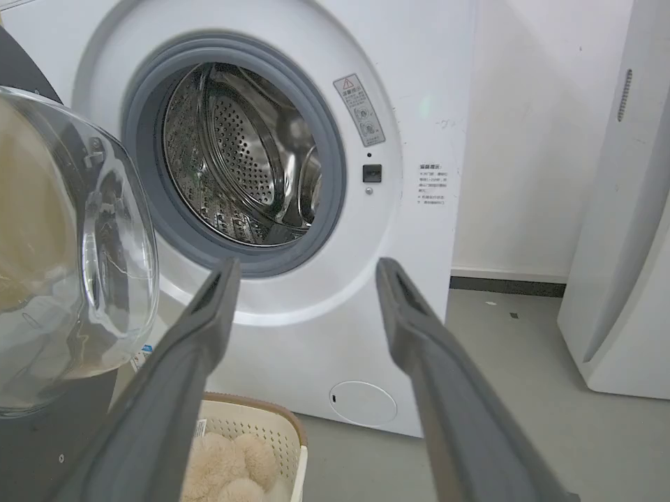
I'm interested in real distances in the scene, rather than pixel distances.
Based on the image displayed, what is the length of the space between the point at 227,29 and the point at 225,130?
45.9 centimetres

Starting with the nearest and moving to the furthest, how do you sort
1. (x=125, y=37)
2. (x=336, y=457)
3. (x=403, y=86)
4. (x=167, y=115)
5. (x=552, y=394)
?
(x=403, y=86) → (x=125, y=37) → (x=167, y=115) → (x=336, y=457) → (x=552, y=394)

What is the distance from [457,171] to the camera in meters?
0.384

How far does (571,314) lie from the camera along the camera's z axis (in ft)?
2.577

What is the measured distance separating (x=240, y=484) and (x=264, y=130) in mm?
698

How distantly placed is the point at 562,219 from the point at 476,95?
0.369 m

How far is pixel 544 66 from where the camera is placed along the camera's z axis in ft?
2.457

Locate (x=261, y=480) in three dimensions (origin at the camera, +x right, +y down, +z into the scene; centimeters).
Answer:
(-11.0, 34.3, 50.2)

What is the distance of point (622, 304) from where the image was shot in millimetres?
624

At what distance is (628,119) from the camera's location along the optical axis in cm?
57.2

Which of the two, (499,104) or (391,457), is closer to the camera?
(391,457)

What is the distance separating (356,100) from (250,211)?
1.752ft

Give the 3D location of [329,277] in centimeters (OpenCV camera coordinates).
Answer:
(-0.9, 3.7, 50.3)

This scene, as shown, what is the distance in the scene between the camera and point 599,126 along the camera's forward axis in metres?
0.776

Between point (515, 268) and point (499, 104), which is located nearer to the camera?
point (499, 104)

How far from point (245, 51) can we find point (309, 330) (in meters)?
0.391

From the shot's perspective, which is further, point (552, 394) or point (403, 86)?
point (552, 394)

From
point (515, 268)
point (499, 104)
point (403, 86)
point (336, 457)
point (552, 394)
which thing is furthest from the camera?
point (515, 268)

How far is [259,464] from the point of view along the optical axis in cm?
50.9

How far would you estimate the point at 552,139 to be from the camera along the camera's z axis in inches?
31.72

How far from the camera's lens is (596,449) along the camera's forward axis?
0.604 metres

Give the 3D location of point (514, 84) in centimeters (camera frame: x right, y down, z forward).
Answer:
(38.8, -36.5, 77.3)

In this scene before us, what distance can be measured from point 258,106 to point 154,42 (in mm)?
385
